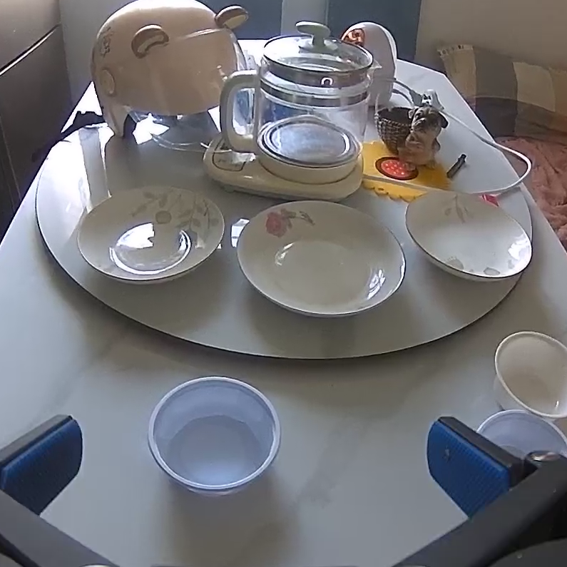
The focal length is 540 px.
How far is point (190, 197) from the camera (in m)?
0.734
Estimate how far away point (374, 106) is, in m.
1.003
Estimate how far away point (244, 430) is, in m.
0.548
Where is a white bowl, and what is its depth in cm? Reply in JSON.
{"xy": [215, 430], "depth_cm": 54.7}
